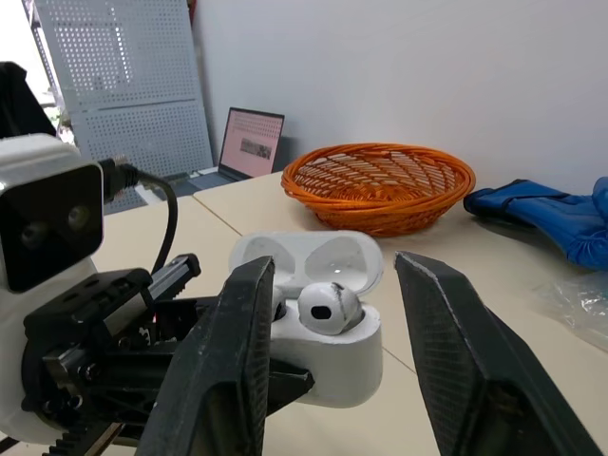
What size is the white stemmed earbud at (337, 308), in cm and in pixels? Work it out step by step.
Physical size ≈ 1.9 cm
Endpoints: (298, 308), (361, 308)
Apparent size = 361 - 298 = 63 px
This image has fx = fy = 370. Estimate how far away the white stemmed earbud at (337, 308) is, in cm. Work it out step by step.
Distance = focal length · physical size / apparent size = 370 · 1.9 / 63 = 11.2 cm
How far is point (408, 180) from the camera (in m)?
0.613
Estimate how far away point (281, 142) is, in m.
1.094
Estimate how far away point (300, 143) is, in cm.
101.7
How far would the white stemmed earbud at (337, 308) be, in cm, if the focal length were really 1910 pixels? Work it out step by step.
Distance = focal length · physical size / apparent size = 1910 · 1.9 / 63 = 57.6 cm
